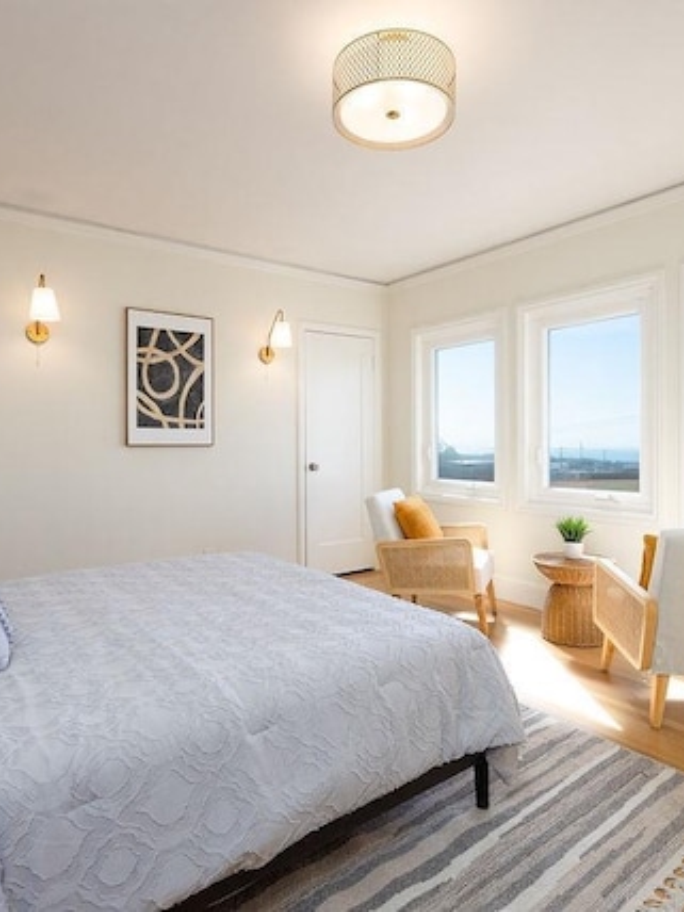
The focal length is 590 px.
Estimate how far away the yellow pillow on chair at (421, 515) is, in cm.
391.2
